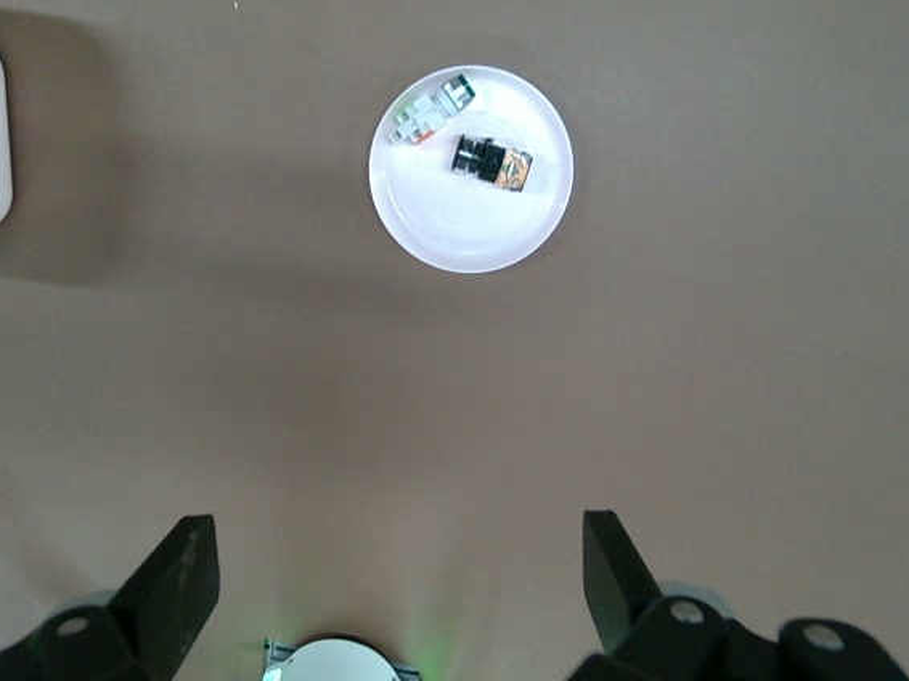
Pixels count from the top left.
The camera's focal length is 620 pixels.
offset to the plate at (x=469, y=241), gripper frame: 0.043 m to the right, 0.063 m up, 0.437 m forward
jaw alignment to the switch at (x=493, y=161): 0.061 m to the right, 0.134 m up
the switch at (x=493, y=161) ahead of fingertips along the approach axis: 0.402 m
